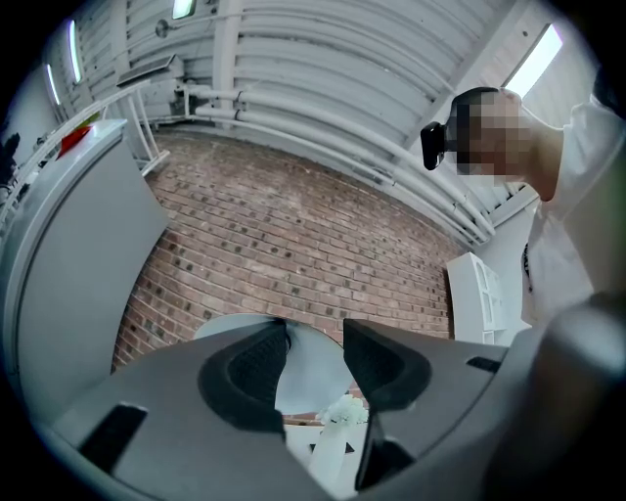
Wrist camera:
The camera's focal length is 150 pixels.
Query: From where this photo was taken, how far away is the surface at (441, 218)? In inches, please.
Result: About 58.6in from the camera.
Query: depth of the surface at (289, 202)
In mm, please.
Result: Roughly 966mm from the viewpoint.
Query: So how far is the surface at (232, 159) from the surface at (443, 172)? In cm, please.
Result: It comes to 223.2cm.
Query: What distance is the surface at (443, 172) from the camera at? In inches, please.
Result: 51.1in from the camera.
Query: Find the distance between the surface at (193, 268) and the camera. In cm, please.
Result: The depth is 61.2cm.
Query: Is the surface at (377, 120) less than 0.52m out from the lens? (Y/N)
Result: N
